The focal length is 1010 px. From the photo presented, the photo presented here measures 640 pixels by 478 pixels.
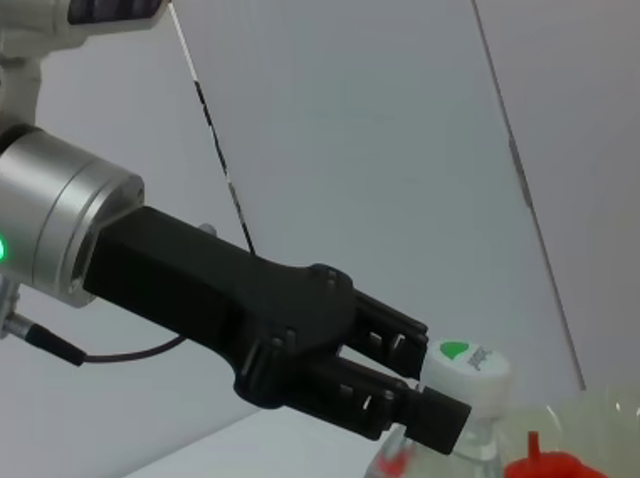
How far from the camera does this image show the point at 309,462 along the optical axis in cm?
82.0

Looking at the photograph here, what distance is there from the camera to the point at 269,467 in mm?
837

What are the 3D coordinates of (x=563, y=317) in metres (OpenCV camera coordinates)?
(0.163, 0.053, 0.679)

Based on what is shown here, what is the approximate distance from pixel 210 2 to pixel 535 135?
39.0 centimetres

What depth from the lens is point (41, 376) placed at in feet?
2.992

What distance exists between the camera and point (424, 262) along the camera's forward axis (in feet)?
2.581

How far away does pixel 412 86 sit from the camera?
72.8cm

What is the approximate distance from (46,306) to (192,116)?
0.229 m

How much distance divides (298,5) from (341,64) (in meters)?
0.064

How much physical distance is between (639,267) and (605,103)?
0.101m

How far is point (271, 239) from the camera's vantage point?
977mm

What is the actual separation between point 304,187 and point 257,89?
97mm

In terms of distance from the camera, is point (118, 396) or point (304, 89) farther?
point (118, 396)

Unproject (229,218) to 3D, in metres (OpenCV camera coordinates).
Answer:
(-0.090, -0.020, 1.005)

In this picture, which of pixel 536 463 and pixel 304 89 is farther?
pixel 304 89

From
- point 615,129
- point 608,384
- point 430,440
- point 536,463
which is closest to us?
point 430,440

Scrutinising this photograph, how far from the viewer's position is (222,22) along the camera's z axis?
0.915 meters

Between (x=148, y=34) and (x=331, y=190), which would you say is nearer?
(x=331, y=190)

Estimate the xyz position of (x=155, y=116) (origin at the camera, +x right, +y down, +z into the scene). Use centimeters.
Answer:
(-15.6, -11.7, 97.1)

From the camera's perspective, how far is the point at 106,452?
3.081ft

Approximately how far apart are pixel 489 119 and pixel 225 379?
44.2 cm

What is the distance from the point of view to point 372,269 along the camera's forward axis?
33.48 inches

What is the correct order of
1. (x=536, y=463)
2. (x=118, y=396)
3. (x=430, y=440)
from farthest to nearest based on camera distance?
(x=118, y=396)
(x=536, y=463)
(x=430, y=440)
